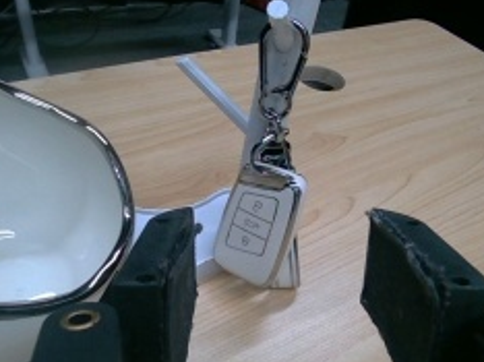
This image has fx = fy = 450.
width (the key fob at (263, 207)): 1.5 inches.
